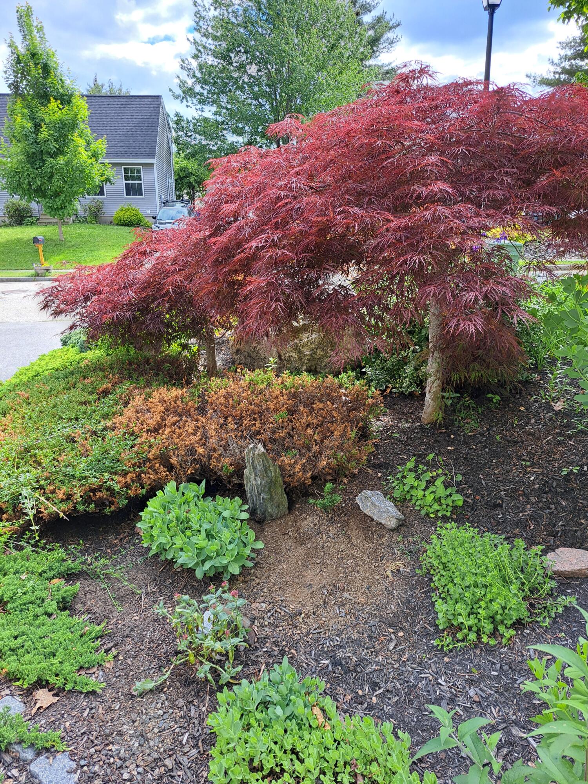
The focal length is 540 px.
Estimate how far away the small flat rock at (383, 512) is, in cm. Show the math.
Opposite edges: (361, 492), (399, 525)
Real span ~ 26.3 cm
Span in pixels = sqrt((399 - 361)**2 + (525 - 492)**2) = 50 px
Distance from the camera = focal length * real span / span in pixels = 540 * 26.3 / 50 = 284.0 cm
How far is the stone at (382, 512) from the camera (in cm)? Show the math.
Opposite edges: (361, 492), (399, 525)
Real span ~ 26.3 cm
Span in pixels = sqrt((399 - 361)**2 + (525 - 492)**2) = 50 px
Distance from the camera = focal length * real span / span in pixels = 540 * 26.3 / 50 = 284.0 cm
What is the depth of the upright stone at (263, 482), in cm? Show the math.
Opposite edges: (255, 444), (271, 520)
Real span ~ 39.5 cm
Span in pixels = sqrt((271 - 255)**2 + (520 - 444)**2) = 78 px
Distance from the camera = focal length * real span / span in pixels = 540 * 39.5 / 78 = 273.5 cm
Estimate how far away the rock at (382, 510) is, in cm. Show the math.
Opposite edges: (361, 492), (399, 525)
Real span ~ 26.3 cm
Span in pixels = sqrt((399 - 361)**2 + (525 - 492)**2) = 50 px
Distance from the camera = focal length * real span / span in pixels = 540 * 26.3 / 50 = 284.0 cm
